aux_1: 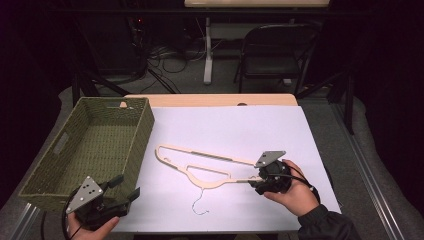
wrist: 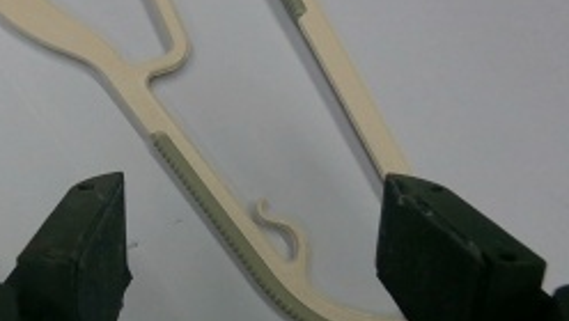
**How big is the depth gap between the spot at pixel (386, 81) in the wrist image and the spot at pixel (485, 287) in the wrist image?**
14.2 centimeters

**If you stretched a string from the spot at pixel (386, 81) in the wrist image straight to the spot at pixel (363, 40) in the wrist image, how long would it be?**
2.1 centimeters

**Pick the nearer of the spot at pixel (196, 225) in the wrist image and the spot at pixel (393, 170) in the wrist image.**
The spot at pixel (196, 225) in the wrist image

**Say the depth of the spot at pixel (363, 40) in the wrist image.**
22.4 centimeters

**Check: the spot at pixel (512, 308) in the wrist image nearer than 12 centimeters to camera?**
Yes

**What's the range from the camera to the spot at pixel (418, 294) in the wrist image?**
9.2 centimeters

